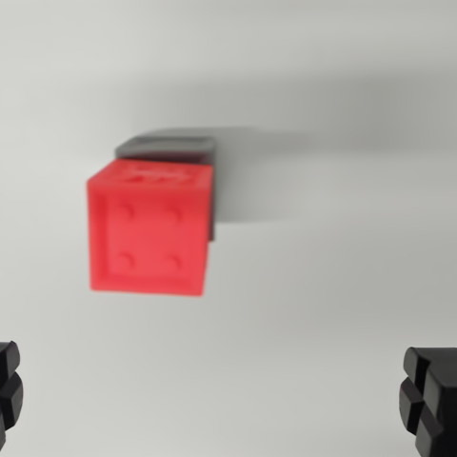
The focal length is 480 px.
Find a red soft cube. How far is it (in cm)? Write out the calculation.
Pixel: (149, 207)
Endpoints: (89, 223), (209, 230)
Apparent size = sqrt((209 - 89)^2 + (230 - 223)^2) = 120 px
Real size: about 5.5 cm
Distance = focal length * real size / apparent size = 480 * 5.5 / 120 = 22.0 cm
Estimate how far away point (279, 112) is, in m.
0.31
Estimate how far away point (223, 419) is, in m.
0.37
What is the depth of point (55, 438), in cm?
38.1
